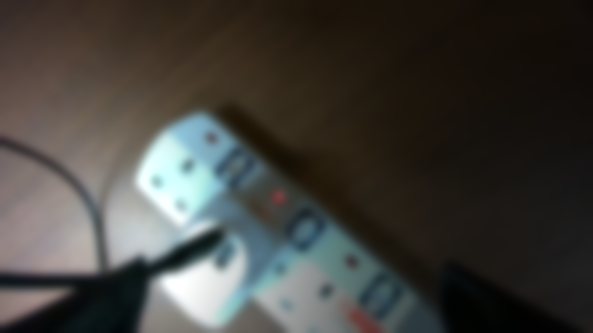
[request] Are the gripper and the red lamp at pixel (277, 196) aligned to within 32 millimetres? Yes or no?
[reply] yes
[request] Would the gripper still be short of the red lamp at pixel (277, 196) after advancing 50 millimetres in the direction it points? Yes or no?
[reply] yes
